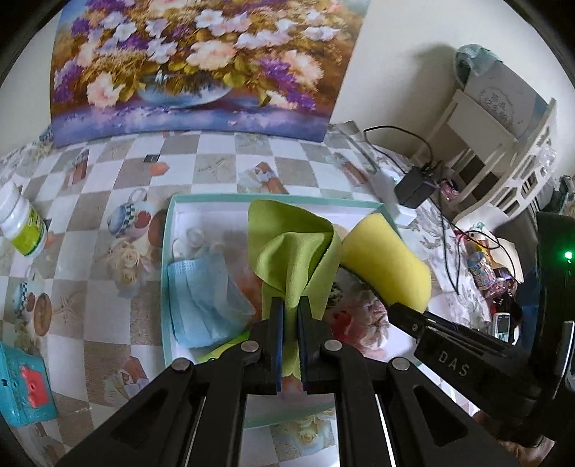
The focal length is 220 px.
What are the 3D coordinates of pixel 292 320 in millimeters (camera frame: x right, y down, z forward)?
(3, 38, 109)

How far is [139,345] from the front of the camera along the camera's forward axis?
0.160 m

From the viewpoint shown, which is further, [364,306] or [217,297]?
[364,306]

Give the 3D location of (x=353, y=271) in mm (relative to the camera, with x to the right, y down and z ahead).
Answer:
(60, 22, 192)

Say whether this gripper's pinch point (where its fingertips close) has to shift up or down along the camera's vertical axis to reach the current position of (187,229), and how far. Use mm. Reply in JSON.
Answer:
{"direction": "up", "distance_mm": 55}

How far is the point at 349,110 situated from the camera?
0.445 m

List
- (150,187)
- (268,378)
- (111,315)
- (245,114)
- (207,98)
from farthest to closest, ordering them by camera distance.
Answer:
(245,114) > (207,98) > (150,187) > (111,315) > (268,378)

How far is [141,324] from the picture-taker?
170mm

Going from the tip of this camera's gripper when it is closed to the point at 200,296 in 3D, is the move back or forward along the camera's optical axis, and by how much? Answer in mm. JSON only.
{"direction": "forward", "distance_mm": 46}

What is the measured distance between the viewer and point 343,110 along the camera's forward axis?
0.443m

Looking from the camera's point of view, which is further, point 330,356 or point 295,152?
point 295,152

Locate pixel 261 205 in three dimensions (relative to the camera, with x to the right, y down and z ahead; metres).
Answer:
(-0.018, -0.029, 0.154)

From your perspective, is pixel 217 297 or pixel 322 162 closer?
pixel 217 297

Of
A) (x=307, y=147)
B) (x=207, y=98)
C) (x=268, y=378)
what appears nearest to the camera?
(x=268, y=378)

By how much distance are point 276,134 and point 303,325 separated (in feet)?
1.255

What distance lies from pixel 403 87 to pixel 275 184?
0.444 meters

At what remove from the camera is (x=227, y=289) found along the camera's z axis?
17.2cm

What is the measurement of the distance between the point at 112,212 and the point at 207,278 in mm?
172

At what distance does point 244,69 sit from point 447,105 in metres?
0.578

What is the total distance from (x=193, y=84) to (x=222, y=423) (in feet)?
1.358

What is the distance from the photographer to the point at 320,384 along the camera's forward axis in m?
0.064

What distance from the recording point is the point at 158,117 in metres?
0.291

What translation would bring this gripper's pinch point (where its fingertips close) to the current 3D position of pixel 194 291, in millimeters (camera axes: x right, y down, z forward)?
(-79, 4, 45)

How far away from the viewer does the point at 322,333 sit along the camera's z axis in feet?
0.286

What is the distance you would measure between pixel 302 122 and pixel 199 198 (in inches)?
10.39

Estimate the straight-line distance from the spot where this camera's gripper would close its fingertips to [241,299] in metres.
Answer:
0.055

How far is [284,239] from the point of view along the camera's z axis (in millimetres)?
130
